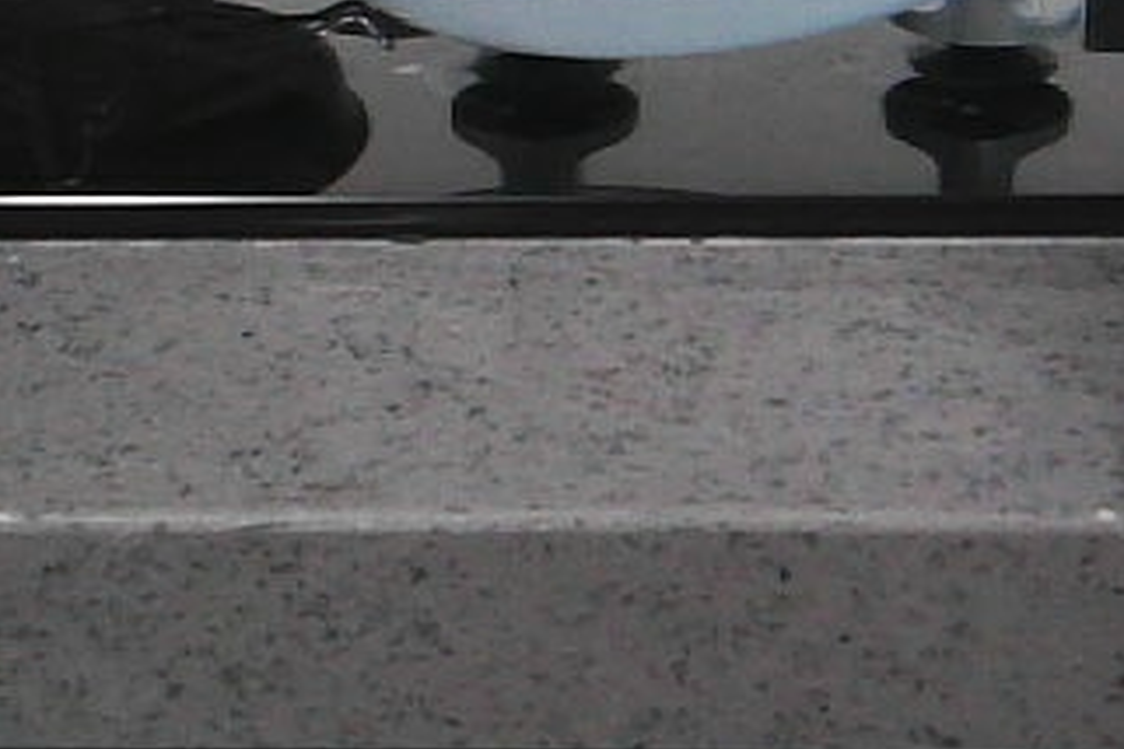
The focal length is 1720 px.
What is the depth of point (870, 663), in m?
0.241
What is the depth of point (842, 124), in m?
0.853
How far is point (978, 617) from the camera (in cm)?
23.7
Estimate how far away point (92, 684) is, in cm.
24.5
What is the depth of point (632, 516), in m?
0.234
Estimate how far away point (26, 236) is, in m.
0.313
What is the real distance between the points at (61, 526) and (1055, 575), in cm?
13.6
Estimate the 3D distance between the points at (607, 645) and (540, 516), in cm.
2.2
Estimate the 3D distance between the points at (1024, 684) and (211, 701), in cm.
11.5
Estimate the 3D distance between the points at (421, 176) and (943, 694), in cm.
65.9
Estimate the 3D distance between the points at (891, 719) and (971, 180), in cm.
14.4
